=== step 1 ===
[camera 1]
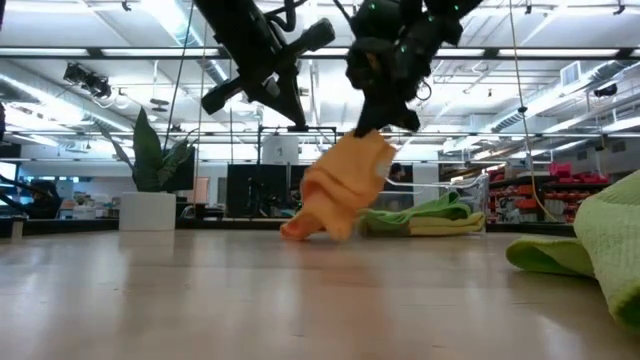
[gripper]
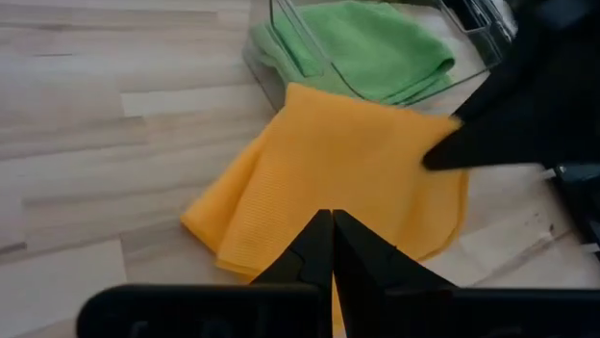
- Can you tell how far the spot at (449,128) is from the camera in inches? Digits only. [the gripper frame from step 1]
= 6.2
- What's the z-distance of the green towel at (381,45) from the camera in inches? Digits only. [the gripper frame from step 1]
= 13.7
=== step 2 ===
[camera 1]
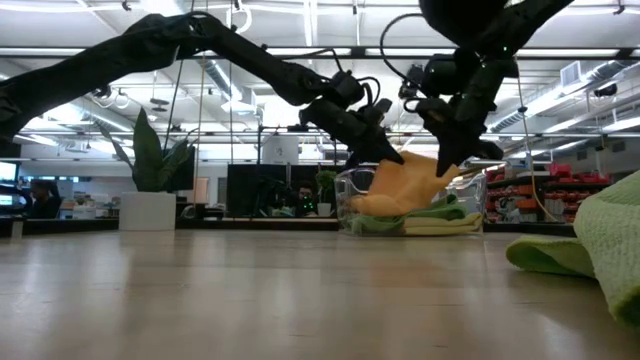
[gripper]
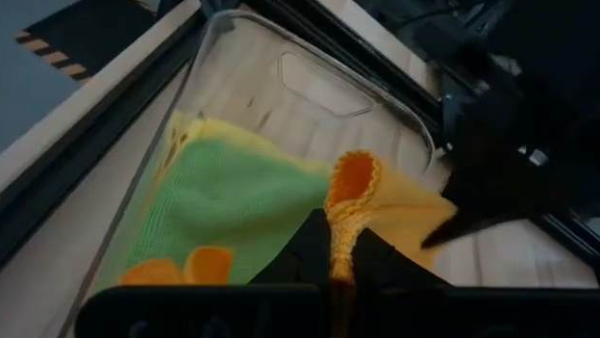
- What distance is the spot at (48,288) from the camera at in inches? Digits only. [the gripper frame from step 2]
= 6.3
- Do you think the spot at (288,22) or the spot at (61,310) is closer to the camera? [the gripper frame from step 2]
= spot at (61,310)
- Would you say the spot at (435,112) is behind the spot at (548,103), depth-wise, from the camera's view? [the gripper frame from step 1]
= yes
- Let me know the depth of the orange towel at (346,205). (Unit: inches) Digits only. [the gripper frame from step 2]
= 3.9
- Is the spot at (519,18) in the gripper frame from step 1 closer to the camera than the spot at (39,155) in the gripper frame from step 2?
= yes
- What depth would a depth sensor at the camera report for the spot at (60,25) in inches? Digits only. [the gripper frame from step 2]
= 45.4
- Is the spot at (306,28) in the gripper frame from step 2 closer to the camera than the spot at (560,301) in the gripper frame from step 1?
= no
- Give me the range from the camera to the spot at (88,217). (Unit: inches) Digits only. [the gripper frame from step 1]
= 8.5
